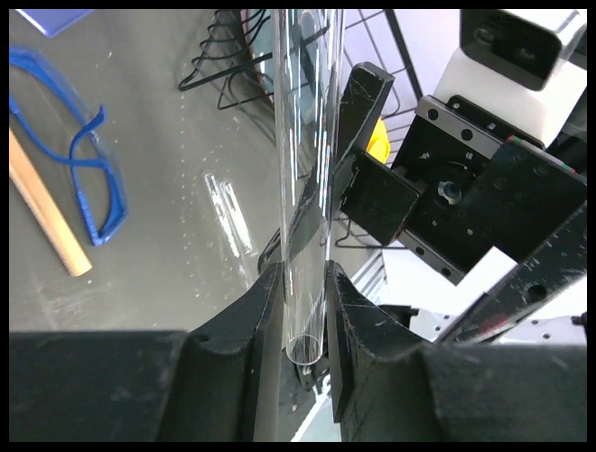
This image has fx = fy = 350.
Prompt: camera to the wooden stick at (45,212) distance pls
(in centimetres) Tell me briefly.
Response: Roughly 24.5 centimetres.

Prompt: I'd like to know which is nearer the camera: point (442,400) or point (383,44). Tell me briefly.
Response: Going with point (442,400).

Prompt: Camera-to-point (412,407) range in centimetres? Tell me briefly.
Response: 3.1 centimetres, roughly.

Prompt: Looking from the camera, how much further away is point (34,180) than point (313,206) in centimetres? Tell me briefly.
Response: 11.2 centimetres behind.

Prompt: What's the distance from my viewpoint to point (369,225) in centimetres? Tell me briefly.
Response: About 22.9 centimetres from the camera.

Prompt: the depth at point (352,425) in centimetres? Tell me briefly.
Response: Roughly 6.1 centimetres.

